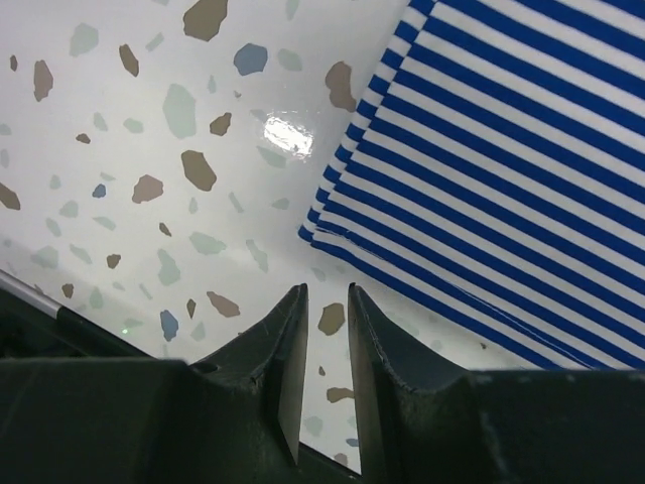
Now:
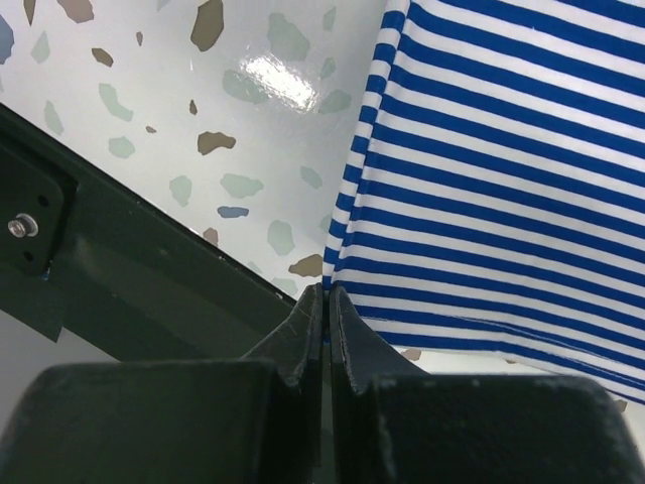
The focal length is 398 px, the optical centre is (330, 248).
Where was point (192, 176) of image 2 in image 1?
[323, 417]
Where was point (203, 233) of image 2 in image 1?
[333, 456]
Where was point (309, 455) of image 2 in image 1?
on the gripper
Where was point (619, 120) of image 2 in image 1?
out of view
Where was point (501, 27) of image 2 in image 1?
[588, 322]
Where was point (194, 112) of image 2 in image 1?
[322, 374]
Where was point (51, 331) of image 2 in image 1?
out of view
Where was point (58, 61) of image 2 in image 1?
[211, 339]
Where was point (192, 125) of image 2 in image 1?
[322, 383]
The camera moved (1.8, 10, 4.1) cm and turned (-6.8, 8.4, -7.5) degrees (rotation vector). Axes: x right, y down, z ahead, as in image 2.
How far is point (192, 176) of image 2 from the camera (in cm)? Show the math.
In image 1: (323, 417)
Lens distortion: small
With the camera's turn undone = (323, 417) rotated by (6.8, -8.4, 7.5) degrees = (247, 360)
Disparity in y = 360 − 176 = 184 px
Pixels from centre = 360 − 248 = 112 px
Depth = (focal length × move down − pixels from centre × move ahead) ÷ disparity = (398 × 10 − 112 × 4.1) ÷ 184 = (3980 − 459.2) ÷ 184 = 3520.8 ÷ 184 = 19.1 cm
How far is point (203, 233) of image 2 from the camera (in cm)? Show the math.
In image 1: (333, 456)
Lens distortion: small
With the camera's turn undone = (333, 456) rotated by (6.8, -8.4, 7.5) degrees = (252, 397)
Disparity in y = 397 − 233 = 164 px
Pixels from centre = 397 − 248 = 149 px
Depth = (focal length × move down − pixels from centre × move ahead) ÷ disparity = (398 × 10 − 149 × 4.1) ÷ 164 = (3980 − 610.9) ÷ 164 = 3369.1 ÷ 164 = 20.5 cm
